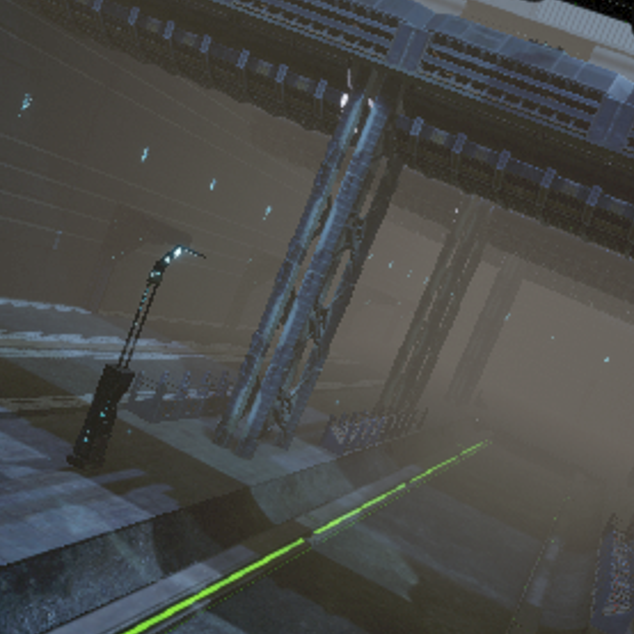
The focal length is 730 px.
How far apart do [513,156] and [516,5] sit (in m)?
29.8

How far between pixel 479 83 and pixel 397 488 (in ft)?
51.3

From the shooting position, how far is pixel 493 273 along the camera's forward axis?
78.2 m

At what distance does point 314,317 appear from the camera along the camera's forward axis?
24811 millimetres

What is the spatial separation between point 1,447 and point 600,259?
25.9 meters

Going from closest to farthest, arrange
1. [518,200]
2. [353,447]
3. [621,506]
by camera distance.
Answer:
1. [518,200]
2. [353,447]
3. [621,506]

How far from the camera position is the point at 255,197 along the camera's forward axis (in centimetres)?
4414

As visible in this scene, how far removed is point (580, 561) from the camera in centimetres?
2699

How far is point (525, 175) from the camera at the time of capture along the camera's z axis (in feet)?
64.8

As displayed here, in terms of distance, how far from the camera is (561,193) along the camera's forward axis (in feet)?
63.9

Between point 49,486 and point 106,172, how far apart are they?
2021 cm

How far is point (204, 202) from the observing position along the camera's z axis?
40281 mm

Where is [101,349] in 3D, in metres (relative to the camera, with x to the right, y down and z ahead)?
(-7.67, 1.36, 29.32)

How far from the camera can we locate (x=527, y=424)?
5579cm

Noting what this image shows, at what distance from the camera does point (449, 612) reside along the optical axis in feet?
63.8

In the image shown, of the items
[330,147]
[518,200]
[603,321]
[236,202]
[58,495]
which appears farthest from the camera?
[603,321]

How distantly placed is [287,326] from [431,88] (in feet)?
25.8

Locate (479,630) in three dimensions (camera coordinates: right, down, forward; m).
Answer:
(4.49, 8.63, 18.91)

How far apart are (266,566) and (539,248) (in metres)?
22.4

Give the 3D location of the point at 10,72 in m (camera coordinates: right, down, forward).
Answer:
(-9.94, -8.08, 28.23)

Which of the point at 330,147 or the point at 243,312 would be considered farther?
the point at 243,312

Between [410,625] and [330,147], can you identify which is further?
[330,147]
